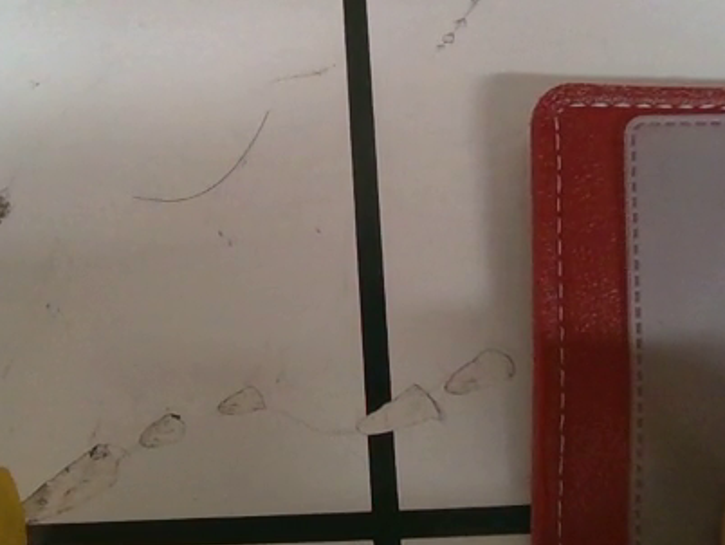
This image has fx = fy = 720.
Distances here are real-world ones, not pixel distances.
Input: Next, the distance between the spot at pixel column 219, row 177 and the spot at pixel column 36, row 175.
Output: 31mm
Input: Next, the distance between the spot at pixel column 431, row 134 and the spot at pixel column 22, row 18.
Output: 75mm
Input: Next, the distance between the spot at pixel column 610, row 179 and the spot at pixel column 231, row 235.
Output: 58mm
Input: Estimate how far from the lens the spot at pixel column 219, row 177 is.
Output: 114mm
